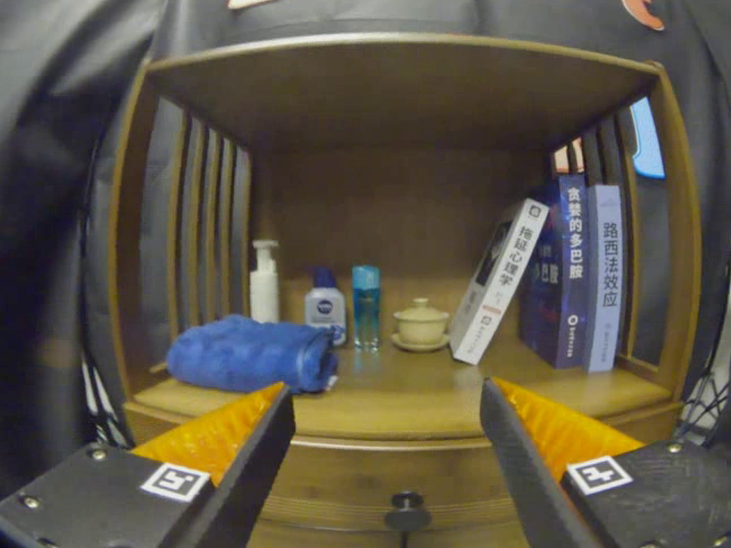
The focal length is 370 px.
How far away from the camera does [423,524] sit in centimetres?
24.5

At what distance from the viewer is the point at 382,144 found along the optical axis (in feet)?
1.940

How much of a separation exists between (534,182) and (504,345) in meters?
0.332

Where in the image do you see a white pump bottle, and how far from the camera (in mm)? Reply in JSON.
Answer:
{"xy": [265, 281], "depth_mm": 547}

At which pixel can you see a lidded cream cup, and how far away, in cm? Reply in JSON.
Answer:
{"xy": [422, 324], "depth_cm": 50.7}

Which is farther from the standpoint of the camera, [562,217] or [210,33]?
[210,33]

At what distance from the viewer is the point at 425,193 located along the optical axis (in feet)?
2.014

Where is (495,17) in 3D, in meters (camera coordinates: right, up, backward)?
(0.291, 0.672, -0.619)

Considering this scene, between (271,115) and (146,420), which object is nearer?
(146,420)

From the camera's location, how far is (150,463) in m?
0.073

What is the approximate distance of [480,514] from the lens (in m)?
0.257

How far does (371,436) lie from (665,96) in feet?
1.529

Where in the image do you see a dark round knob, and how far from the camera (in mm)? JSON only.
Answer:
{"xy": [405, 507], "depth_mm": 255}

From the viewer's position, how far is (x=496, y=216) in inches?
23.90

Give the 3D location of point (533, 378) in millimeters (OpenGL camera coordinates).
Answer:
(190, -141, -382)

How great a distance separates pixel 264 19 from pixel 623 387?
1.018 meters

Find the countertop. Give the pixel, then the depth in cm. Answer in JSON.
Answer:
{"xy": [403, 396], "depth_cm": 36.0}

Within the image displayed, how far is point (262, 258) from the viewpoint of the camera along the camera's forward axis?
1.800 ft

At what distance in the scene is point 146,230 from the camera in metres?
0.668

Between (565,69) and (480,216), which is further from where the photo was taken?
(480,216)

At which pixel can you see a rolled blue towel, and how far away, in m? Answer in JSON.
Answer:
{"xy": [251, 353], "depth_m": 0.349}

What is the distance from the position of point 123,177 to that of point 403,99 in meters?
0.323

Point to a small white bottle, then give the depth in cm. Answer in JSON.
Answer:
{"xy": [325, 306], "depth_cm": 55.7}
